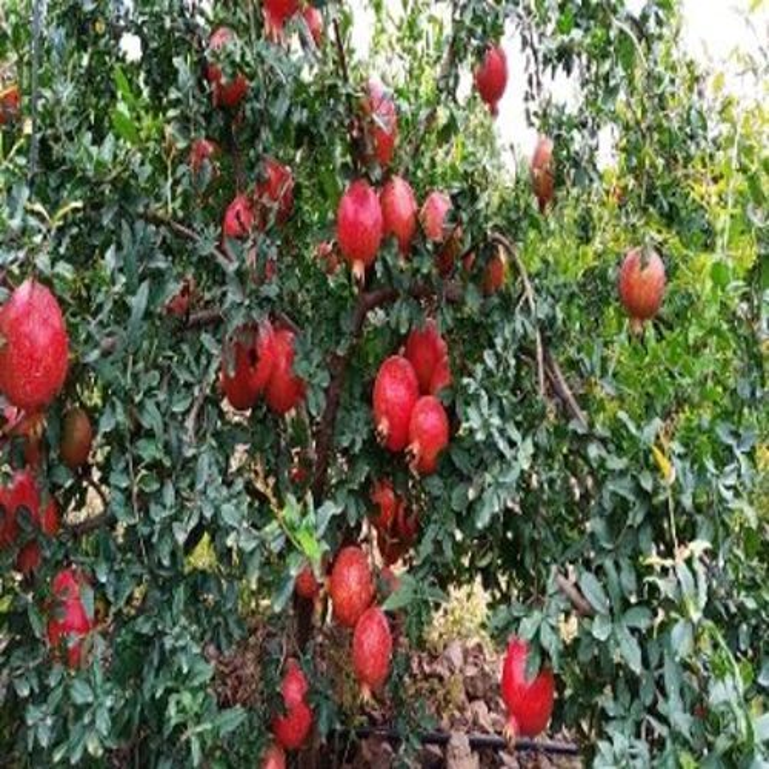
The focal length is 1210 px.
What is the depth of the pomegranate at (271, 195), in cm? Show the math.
Endpoints: (268, 159), (263, 224)
True size ≈ 9.4 cm
Apparent size = √((268 - 263)² + (224 - 159)²) = 65 px
Depth = focal length × true size / apparent size = 1210 × 9.4 / 65 = 175.0 cm
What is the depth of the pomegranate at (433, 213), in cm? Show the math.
Endpoints: (440, 191), (428, 239)
True size ≈ 6.7 cm
Apparent size = √((440 - 428)² + (239 - 191)²) = 49 px
Depth = focal length × true size / apparent size = 1210 × 6.7 / 49 = 165.4 cm
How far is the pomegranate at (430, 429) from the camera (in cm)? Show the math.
Endpoints: (432, 395), (425, 474)
True size ≈ 10.1 cm
Apparent size = √((432 - 425)² + (474 - 395)²) = 79 px
Depth = focal length × true size / apparent size = 1210 × 10.1 / 79 = 154.7 cm
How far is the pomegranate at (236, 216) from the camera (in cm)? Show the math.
Endpoints: (238, 194), (238, 238)
True size ≈ 6.1 cm
Apparent size = 238 - 194 = 44 px
Depth = focal length × true size / apparent size = 1210 × 6.1 / 44 = 167.8 cm
